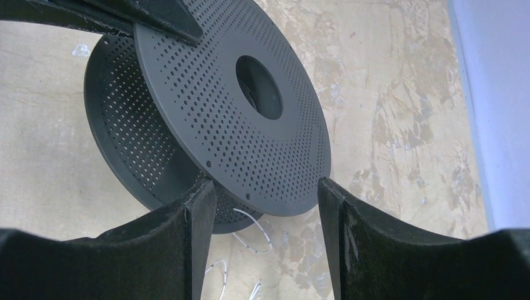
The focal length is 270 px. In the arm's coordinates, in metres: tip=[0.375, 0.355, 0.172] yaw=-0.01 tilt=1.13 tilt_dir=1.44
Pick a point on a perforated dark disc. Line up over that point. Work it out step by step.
Perforated dark disc: pixel (157, 172)
Going straight down, the gripper lands at: (260, 185)
Offset right in the image ~ -0.064 m
Offset up in the image ~ 0.010 m
Image right, in the arm's axes = (cos(yaw), sin(yaw)) = (cos(-0.01), sin(-0.01)) = (1.000, -0.010)
Image up, in the arm's axes = (-sin(yaw), cos(yaw)) = (0.010, 1.000)
Move = offset right * image right + offset up * image up = -0.064 * (1.000, -0.010) + 0.010 * (0.010, 1.000) = (-0.064, 0.011) m
New position = tip + move = (0.375, 0.355) + (-0.064, 0.011) = (0.311, 0.366) m
Distance to move = sqrt((-0.064)**2 + 0.011**2) = 0.065 m
Already lined up (within 0.02 m)? 0.065 >= 0.02, so no
